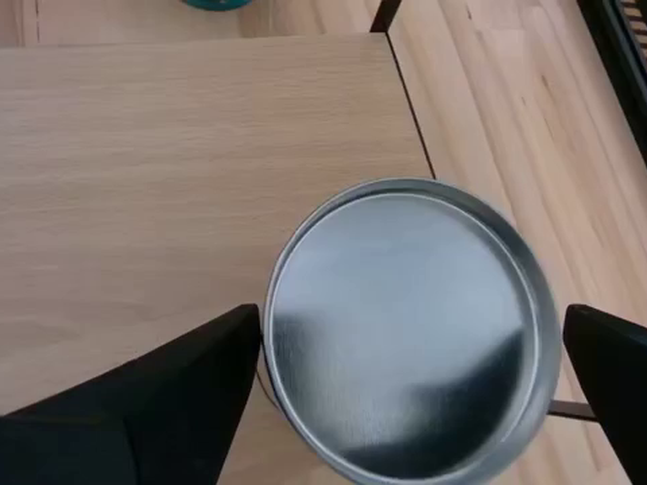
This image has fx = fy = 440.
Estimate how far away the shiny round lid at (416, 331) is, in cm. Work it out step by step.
Physical size ≈ 6.7 cm
Endpoints: (264, 331), (558, 331)
Size in pixels = 558 − 264 = 294 px
Distance from the camera = focal length × physical size / size in pixels = 440 × 6.7 / 294 = 10.0 cm
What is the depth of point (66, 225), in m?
0.167
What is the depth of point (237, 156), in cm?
19.5
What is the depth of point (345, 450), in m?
0.088
